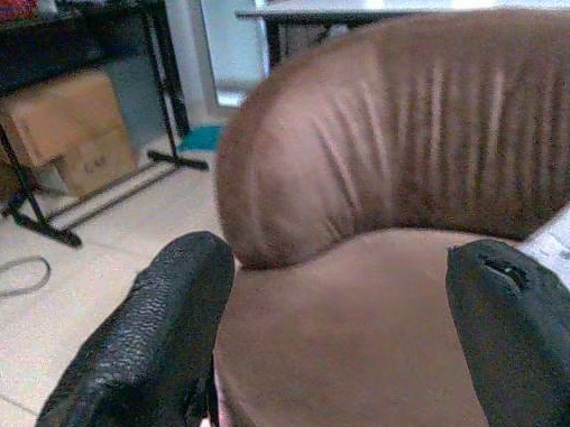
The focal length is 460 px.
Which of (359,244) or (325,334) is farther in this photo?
(359,244)

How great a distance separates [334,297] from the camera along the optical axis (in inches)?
26.70

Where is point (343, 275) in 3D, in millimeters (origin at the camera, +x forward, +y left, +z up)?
(733, -95, -100)

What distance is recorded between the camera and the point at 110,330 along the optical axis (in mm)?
66

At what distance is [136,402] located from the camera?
0.198 feet

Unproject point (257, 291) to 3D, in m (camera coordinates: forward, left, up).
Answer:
(0.734, 0.043, -0.126)

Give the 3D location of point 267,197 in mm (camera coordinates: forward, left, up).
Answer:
(728, 27, 24)

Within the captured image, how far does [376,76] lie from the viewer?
804 mm

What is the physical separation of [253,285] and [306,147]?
24.3 centimetres

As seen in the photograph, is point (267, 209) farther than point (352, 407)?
Yes

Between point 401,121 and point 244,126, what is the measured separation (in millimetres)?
276

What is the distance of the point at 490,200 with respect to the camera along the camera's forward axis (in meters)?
0.780

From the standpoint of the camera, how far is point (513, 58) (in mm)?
748

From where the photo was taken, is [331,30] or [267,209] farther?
[331,30]

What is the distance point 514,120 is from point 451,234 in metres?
0.222

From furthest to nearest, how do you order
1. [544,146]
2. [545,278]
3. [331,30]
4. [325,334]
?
[331,30] → [544,146] → [325,334] → [545,278]

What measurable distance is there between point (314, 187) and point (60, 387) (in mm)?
718

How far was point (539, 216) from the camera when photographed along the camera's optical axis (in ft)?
2.460

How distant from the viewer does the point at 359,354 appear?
22.83 inches

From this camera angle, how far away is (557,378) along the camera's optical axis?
6.2 cm

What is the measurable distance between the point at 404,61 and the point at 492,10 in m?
0.182

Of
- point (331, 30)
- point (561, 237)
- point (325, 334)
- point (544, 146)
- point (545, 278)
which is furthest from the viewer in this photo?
point (331, 30)

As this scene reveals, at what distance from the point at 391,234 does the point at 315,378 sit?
0.359m
